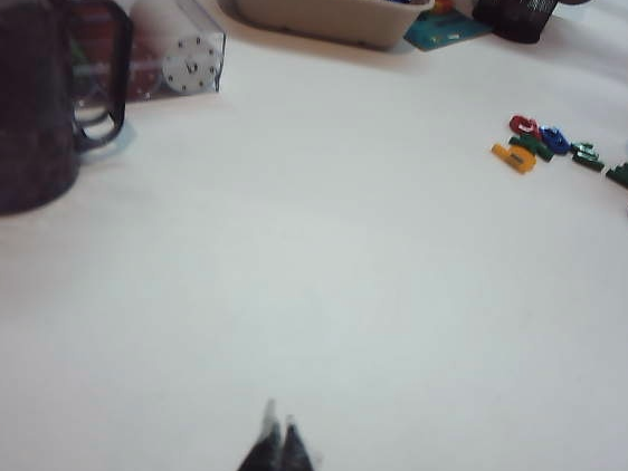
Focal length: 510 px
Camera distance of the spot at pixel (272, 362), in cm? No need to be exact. Somewhere near 23 cm.
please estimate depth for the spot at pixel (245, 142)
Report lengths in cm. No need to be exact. About 33 cm.
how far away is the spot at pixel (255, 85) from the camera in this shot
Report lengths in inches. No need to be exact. Roughly 15 in.
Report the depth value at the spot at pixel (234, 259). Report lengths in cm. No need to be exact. I'd estimate 26 cm.
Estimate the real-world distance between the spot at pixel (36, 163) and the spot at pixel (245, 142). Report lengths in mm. 127 mm or so.
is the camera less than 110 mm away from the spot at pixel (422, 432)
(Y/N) N
